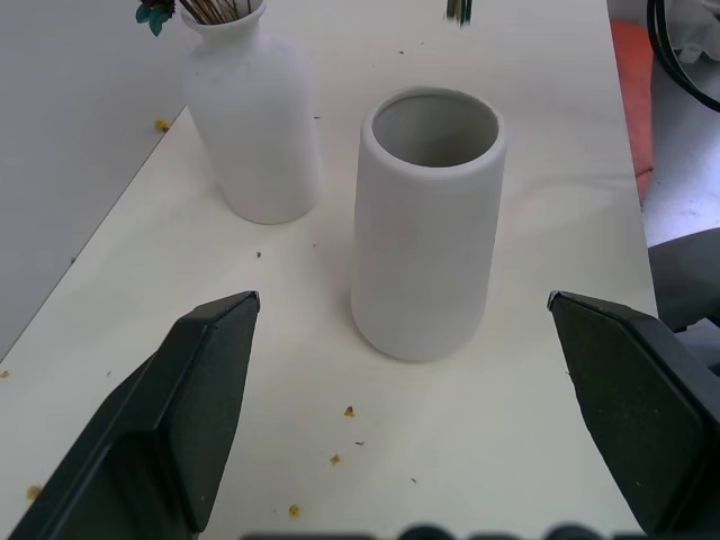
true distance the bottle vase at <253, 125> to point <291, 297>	0.11 meters
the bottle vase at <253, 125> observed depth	0.26 meters
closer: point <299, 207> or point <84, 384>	point <84, 384>
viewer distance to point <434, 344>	0.24 meters
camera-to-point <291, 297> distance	0.29 meters
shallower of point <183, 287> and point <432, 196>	point <432, 196>
